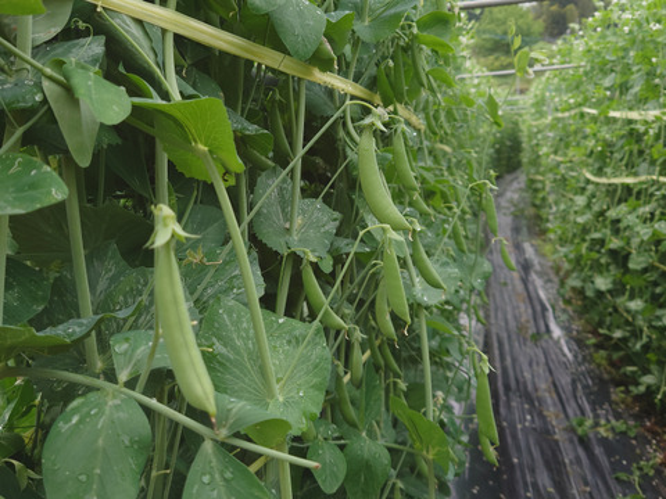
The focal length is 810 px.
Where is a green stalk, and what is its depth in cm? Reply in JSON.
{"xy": [244, 269], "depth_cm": 35.3}
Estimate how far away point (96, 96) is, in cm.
32.0
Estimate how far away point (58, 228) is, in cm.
42.9
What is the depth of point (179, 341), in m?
0.295
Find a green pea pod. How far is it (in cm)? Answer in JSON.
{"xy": [179, 316], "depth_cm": 29.3}
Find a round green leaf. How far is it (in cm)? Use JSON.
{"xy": [97, 93], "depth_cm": 32.2}
